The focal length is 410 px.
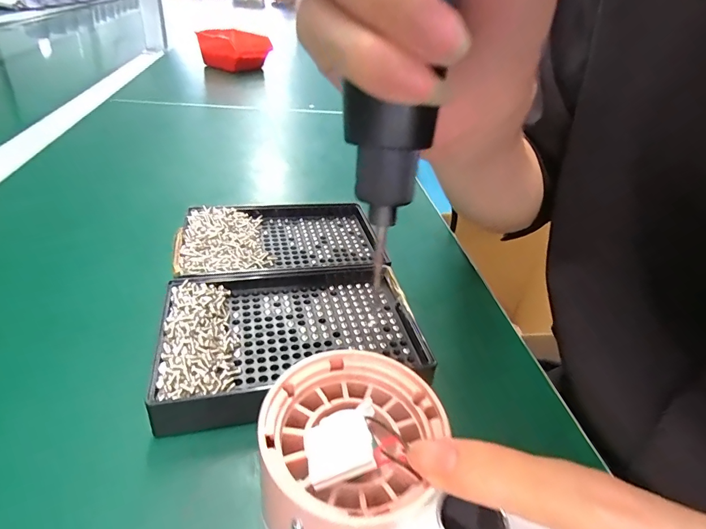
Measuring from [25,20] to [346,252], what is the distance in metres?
1.50

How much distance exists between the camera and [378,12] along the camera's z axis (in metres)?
0.10

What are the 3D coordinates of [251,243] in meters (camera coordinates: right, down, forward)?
(-0.071, -0.015, 0.288)

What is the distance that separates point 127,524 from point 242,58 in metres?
0.77

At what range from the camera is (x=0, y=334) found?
14.32 inches

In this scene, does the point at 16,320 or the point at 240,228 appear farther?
the point at 16,320

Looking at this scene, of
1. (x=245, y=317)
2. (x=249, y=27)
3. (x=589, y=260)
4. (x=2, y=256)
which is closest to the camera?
(x=245, y=317)

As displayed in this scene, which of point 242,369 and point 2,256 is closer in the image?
point 242,369

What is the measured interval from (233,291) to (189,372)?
6.9 centimetres

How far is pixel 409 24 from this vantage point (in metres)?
0.10

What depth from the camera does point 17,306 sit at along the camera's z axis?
370 millimetres

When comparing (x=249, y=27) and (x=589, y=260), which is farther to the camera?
(x=249, y=27)

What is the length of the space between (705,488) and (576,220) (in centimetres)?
16.6

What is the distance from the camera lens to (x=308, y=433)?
142 millimetres

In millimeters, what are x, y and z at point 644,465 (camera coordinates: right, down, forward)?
(168, 116, 238)

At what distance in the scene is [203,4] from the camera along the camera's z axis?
2.40m

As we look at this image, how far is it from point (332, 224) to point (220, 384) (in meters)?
0.17

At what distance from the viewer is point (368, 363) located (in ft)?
0.53

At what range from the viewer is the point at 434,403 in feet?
0.48

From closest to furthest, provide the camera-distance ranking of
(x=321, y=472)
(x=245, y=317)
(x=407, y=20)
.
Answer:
(x=407, y=20) → (x=321, y=472) → (x=245, y=317)

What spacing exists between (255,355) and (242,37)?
34.73 inches

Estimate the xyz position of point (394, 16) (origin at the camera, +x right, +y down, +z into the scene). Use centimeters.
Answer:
(1.0, -6.1, 10.1)

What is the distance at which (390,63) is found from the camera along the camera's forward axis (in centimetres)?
10.7
